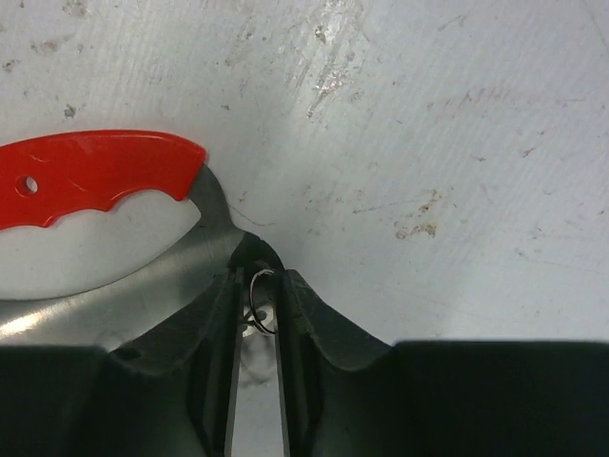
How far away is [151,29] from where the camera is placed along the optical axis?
4.98 inches

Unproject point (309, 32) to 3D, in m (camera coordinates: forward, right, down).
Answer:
(0.133, 0.002, -0.063)

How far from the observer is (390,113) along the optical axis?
0.471ft

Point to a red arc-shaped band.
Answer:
[36,188]

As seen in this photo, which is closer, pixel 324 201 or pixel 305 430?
pixel 305 430

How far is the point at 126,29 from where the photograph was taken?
0.125 m

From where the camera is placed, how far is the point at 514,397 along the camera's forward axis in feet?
0.109

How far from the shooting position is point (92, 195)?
0.135 m

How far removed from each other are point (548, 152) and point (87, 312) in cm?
17.8

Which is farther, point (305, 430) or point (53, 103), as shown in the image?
point (53, 103)

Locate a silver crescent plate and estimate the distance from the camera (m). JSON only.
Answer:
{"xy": [103, 309], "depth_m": 0.149}

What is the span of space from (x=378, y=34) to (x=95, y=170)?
0.340 feet

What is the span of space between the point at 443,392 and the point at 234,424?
0.152 meters

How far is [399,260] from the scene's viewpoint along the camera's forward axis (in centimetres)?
15.8

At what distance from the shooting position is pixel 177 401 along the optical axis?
59mm

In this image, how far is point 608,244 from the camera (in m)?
0.167

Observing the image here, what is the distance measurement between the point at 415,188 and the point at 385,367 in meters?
0.118

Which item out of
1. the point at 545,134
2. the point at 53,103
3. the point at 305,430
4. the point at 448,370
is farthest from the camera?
the point at 545,134

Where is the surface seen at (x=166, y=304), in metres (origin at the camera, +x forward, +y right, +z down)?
(0.151, -0.052, 0.028)
